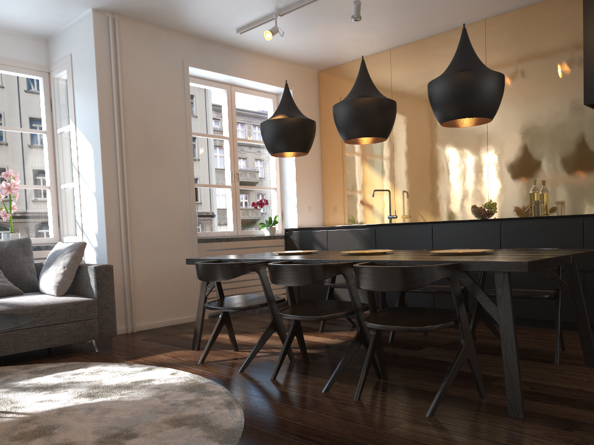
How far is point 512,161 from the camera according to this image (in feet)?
16.7

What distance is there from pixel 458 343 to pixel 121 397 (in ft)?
7.55

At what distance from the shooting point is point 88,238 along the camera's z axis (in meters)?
4.93

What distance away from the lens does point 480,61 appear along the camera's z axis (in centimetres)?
299

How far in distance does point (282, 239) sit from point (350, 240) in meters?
0.97

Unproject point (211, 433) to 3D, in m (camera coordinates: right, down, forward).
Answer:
(-0.36, 0.88, 2.21)

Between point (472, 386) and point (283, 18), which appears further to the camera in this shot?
point (283, 18)

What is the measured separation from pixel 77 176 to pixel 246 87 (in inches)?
85.8

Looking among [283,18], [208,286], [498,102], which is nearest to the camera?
[498,102]

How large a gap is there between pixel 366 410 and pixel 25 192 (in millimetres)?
53590

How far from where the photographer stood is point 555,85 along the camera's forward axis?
4825mm

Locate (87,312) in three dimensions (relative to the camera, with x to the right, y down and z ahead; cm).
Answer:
(-154, 66, 393)

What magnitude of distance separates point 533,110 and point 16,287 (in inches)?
181

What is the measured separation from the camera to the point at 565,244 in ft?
13.4

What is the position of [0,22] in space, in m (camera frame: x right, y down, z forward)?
(-2.62, -1.76, 4.94)

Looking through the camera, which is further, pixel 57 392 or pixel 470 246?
pixel 470 246

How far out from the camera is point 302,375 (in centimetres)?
311

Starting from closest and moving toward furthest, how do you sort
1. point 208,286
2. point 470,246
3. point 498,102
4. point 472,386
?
point 472,386 → point 498,102 → point 208,286 → point 470,246

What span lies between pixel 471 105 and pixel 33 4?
3.71 meters

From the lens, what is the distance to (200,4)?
15.5 ft

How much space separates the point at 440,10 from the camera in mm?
5045

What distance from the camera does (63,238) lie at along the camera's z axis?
208 inches

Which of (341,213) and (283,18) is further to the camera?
(341,213)
